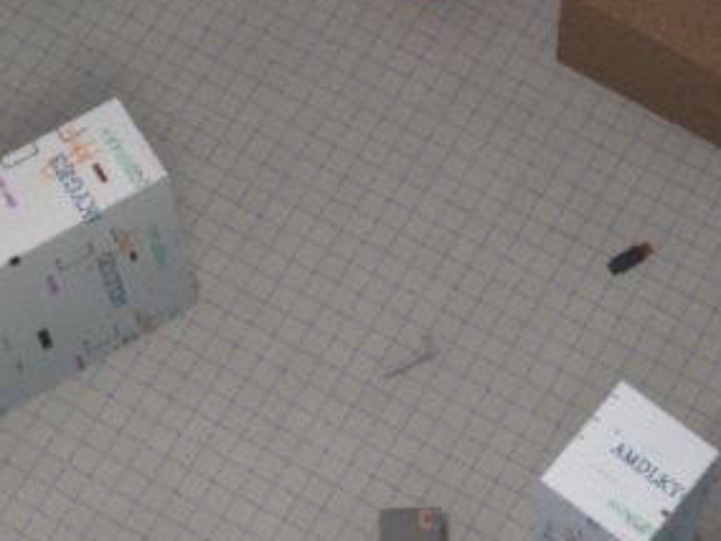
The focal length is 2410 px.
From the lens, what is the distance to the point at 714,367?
1.513 meters

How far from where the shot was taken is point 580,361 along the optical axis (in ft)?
4.978

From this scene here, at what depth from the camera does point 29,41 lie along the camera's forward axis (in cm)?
162.1

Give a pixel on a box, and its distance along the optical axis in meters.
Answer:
(691, 6), 1.512 meters

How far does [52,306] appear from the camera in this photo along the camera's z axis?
142.4cm
